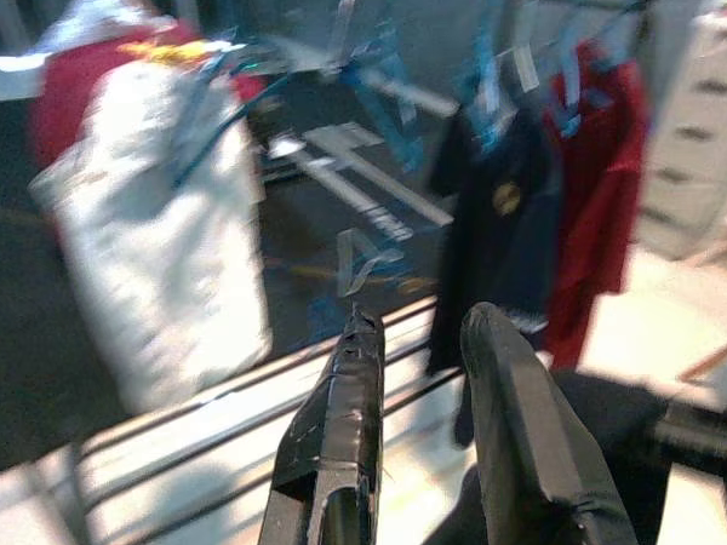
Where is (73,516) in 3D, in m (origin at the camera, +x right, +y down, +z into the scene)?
(-0.496, 0.418, 0.835)

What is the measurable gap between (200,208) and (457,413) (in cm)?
71.4

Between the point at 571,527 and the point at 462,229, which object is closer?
the point at 571,527

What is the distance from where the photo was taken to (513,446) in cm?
6.7

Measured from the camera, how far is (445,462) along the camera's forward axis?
0.992 m

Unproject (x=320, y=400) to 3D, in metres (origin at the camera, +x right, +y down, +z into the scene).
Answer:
(-0.007, 0.020, 0.075)

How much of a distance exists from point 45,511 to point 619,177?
3.587 feet

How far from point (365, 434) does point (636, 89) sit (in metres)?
0.811

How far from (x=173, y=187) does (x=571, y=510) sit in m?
0.463

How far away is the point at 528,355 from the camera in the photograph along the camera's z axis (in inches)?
3.20

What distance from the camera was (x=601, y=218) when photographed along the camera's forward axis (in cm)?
75.4

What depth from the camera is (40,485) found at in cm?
89.0

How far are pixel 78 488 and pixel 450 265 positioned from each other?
2.535ft

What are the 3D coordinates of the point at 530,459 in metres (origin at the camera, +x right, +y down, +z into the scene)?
(0.022, 0.025, 0.064)

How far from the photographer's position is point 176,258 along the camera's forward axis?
17.97 inches

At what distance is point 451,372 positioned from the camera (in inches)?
39.60

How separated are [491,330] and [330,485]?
4.1 cm

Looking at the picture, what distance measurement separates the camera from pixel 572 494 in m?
0.061

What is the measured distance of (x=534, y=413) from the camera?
0.070 m
